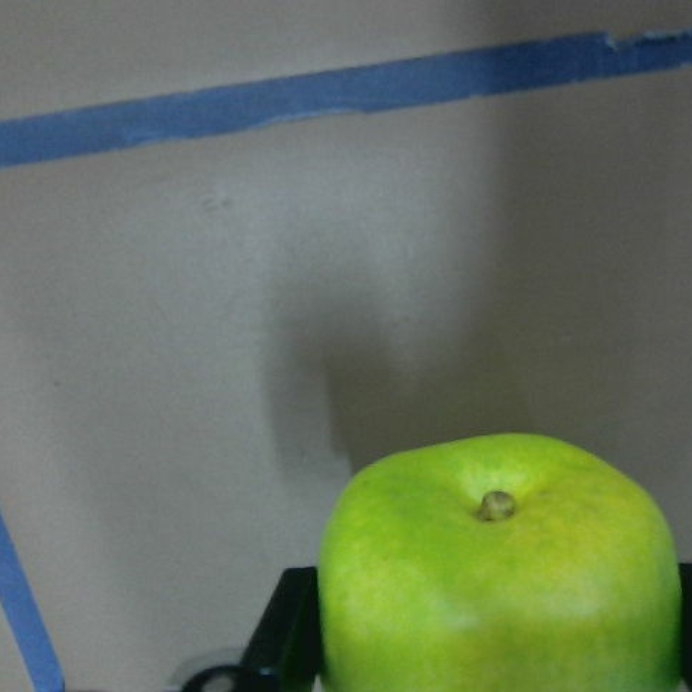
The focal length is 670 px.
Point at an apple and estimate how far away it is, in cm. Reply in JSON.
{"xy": [503, 562], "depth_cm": 12.1}
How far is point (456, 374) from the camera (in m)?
0.170
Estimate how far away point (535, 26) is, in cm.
14.5
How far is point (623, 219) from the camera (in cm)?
15.9
